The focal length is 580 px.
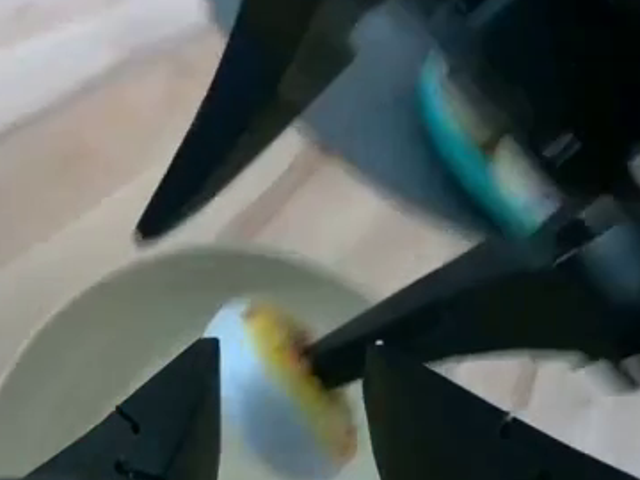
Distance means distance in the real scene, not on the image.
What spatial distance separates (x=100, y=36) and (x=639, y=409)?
1.220ft

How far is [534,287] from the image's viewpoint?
4.44 inches

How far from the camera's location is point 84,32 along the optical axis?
0.292m

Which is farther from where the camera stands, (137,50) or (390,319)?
(137,50)

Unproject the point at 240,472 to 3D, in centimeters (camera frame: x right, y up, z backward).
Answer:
(-2.9, -8.4, -20.4)

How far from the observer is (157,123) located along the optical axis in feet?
0.929

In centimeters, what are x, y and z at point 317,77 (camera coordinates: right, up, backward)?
(-0.1, 3.9, -14.3)

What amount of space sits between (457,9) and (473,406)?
7.6 cm

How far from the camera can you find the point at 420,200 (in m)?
0.360

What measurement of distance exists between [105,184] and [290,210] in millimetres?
95

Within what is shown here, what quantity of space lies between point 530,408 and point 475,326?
215 millimetres

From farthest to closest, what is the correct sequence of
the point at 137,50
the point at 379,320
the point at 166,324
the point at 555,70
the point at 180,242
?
the point at 137,50 > the point at 180,242 > the point at 166,324 > the point at 379,320 > the point at 555,70

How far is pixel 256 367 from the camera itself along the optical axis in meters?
0.124

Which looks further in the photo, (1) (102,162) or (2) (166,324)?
(1) (102,162)

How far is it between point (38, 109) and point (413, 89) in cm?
26.7

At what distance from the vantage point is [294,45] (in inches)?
4.75

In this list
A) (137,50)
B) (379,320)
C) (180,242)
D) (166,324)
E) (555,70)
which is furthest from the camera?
(137,50)

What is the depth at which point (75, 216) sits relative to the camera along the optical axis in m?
0.229

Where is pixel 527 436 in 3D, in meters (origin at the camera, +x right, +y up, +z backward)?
(0.025, -0.024, -0.073)

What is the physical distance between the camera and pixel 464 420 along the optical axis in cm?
7.7

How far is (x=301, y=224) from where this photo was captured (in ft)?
0.975

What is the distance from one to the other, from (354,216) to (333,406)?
0.660ft

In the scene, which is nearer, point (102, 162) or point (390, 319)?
point (390, 319)
